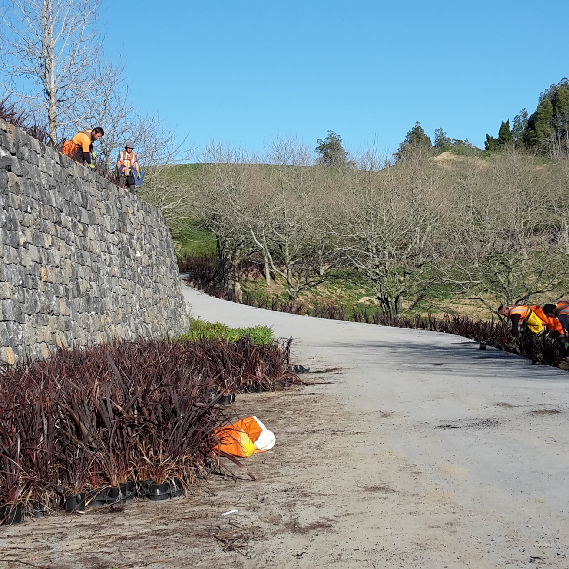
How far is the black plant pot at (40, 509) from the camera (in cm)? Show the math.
Opposite edges: (30, 512), (48, 512)
Real size ~ 11.7 cm
Size in the image = 48 - 30 = 18 px
Focal length ~ 680 px
Distance from the camera = focal length * real size / size in the image = 680 * 11.7 / 18 = 442.0 cm
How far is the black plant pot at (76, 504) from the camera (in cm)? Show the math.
Opposite edges: (65, 503), (85, 503)
Real size ~ 13.0 cm
Size in the image = 85 - 65 = 20 px
Distance from the camera = focal length * real size / size in the image = 680 * 13.0 / 20 = 442.0 cm
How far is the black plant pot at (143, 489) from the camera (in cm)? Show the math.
Opposite edges: (143, 480), (143, 498)
Real size ~ 12.8 cm
Size in the image = 498 - 480 = 18 px
Distance from the camera = focal length * real size / size in the image = 680 * 12.8 / 18 = 483.6 cm
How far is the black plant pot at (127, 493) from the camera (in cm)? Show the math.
Opposite edges: (127, 480), (127, 500)
Real size ~ 14.0 cm
Size in the image = 500 - 480 = 20 px
Distance from the camera = focal length * real size / size in the image = 680 * 14.0 / 20 = 476.0 cm
